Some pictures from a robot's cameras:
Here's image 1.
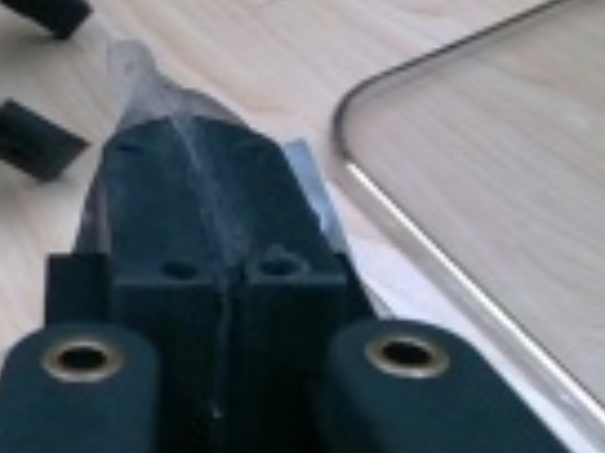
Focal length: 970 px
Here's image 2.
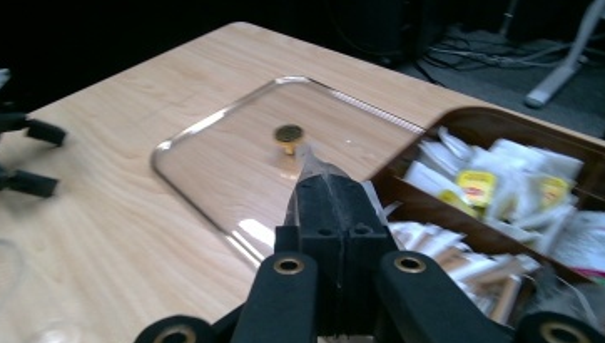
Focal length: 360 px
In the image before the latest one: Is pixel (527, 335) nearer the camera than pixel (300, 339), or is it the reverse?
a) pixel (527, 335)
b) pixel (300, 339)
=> b
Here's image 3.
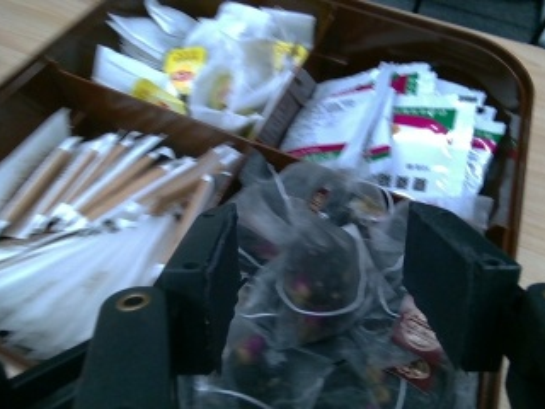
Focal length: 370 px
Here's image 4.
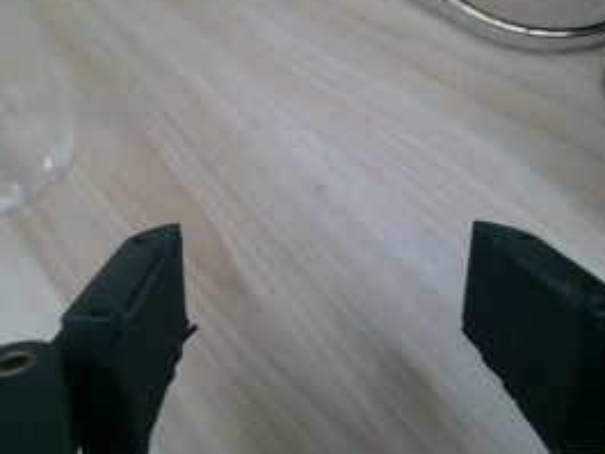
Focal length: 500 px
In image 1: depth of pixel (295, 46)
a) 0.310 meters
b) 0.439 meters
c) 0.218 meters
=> b
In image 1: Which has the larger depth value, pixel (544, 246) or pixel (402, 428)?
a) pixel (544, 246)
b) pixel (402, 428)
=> a
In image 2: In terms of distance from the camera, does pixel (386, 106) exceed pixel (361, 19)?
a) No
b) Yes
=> a
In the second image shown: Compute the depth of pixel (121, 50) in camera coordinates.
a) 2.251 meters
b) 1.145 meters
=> b
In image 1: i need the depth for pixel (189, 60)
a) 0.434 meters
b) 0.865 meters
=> a
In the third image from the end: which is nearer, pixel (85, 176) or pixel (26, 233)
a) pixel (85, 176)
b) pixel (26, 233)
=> b
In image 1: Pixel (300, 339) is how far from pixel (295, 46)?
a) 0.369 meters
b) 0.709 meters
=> a
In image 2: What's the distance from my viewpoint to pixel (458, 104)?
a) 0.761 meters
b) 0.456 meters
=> b
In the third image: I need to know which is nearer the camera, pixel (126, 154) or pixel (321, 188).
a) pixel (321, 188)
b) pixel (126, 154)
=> a
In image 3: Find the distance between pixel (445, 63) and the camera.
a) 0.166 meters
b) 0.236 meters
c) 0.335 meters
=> b
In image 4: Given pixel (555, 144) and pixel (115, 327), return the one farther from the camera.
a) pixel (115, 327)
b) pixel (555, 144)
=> b
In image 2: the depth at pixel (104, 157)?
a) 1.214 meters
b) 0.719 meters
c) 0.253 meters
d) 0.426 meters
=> d
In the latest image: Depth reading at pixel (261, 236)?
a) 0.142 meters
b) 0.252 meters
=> a
